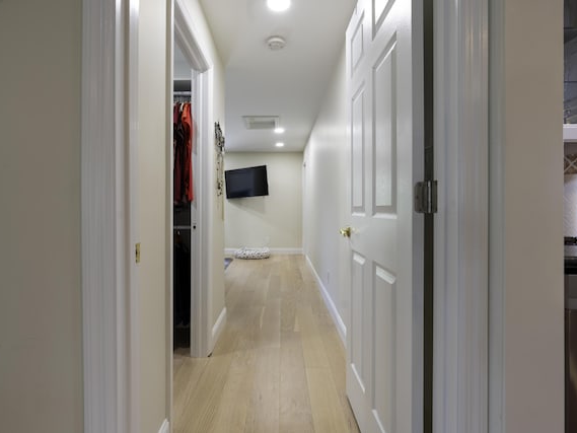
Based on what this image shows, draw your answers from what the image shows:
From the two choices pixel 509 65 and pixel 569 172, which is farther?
pixel 569 172

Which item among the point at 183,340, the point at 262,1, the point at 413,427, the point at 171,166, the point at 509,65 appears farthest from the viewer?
the point at 183,340

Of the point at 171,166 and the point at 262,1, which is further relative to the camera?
the point at 262,1

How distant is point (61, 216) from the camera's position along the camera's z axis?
754mm

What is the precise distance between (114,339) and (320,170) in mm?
3231

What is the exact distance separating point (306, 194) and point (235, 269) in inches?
76.8

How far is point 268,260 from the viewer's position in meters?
6.00

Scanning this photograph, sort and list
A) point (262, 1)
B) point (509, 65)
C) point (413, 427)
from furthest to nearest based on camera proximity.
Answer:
1. point (262, 1)
2. point (413, 427)
3. point (509, 65)

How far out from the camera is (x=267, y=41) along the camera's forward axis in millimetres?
2263

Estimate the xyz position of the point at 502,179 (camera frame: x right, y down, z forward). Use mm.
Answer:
(462, -79, 646)

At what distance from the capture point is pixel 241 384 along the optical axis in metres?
1.69

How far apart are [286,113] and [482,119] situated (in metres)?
3.59

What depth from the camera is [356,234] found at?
56.5 inches

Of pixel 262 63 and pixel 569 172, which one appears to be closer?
pixel 569 172

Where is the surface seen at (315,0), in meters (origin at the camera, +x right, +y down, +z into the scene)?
(0.17, -1.35, 1.83)

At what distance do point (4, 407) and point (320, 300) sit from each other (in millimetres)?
2840

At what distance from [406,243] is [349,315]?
82 centimetres

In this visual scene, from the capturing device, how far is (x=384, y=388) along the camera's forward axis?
107 cm

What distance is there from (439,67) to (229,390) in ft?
5.83

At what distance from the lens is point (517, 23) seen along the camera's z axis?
2.10 feet

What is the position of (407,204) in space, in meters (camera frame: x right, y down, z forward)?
(0.35, -0.04, 0.87)

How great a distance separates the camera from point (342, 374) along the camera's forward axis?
5.98ft

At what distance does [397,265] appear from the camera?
37.8 inches
